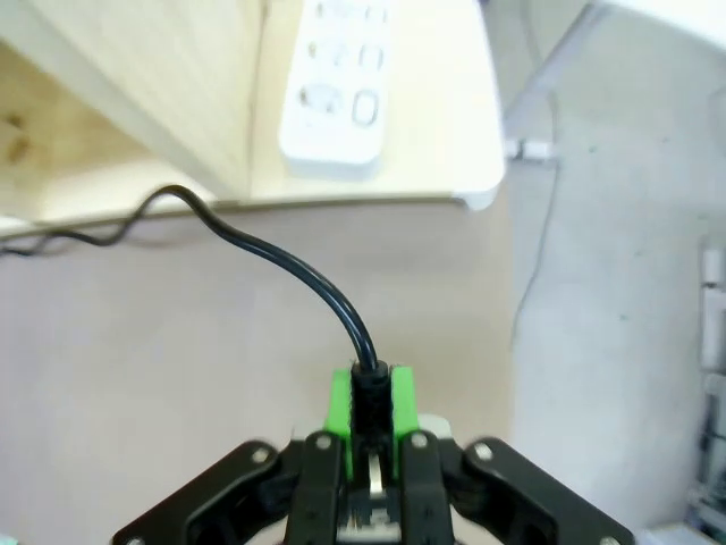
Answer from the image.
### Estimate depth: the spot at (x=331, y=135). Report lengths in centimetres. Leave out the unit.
26.0

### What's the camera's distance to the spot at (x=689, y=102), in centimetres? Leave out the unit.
129.4

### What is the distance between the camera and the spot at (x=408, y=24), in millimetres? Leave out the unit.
308

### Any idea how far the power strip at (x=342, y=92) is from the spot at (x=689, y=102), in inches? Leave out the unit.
75.7

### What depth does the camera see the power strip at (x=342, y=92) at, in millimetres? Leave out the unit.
263

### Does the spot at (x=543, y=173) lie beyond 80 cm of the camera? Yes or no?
Yes.

